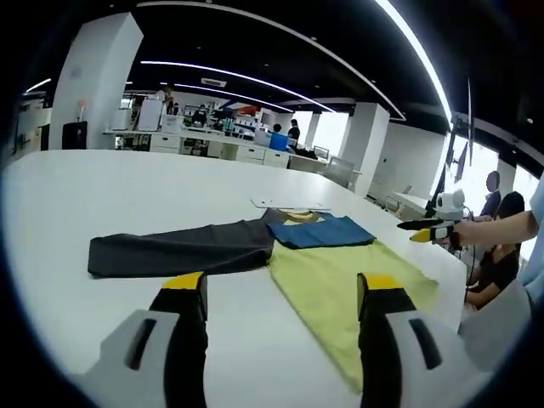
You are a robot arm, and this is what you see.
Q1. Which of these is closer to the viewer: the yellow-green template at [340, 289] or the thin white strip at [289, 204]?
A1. the yellow-green template

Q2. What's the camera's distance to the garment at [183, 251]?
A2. 9.6 in

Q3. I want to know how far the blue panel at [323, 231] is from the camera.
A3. 17.0 in

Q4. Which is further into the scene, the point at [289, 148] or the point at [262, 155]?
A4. the point at [289, 148]

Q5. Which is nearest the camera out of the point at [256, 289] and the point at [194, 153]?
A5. the point at [256, 289]

